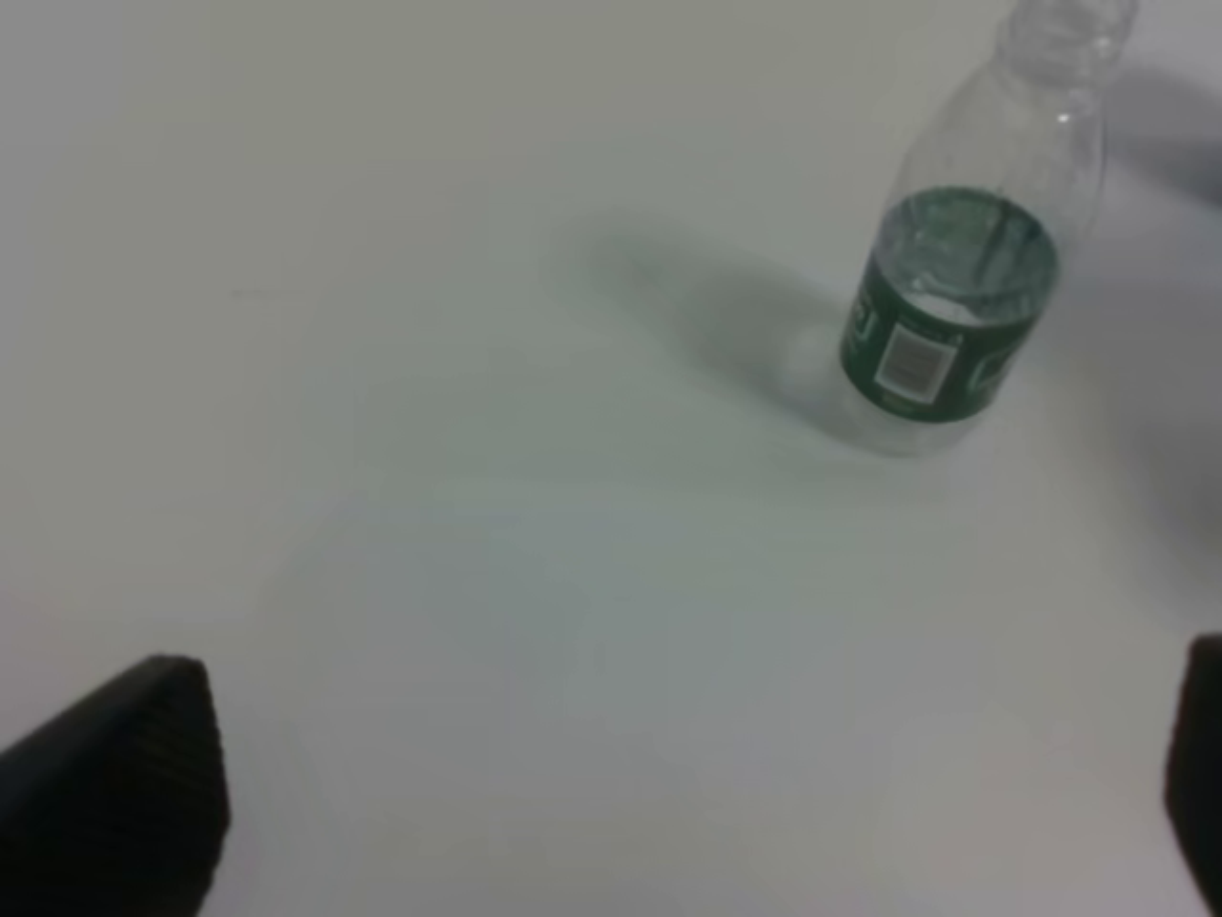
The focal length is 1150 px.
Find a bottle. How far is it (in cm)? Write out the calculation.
Position in the image: (990, 211)
Edge pixels: (898, 183), (1073, 250)
Size in pixels = sqrt((1073 - 898)**2 + (250 - 183)**2) = 187 px
Actual size ~ 5.7 cm
Distance = focal length * actual size / size in pixels = 1150 * 5.7 / 187 = 35.1 cm
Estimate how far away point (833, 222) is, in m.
0.498
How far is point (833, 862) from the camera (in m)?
0.350
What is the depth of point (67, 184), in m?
0.490
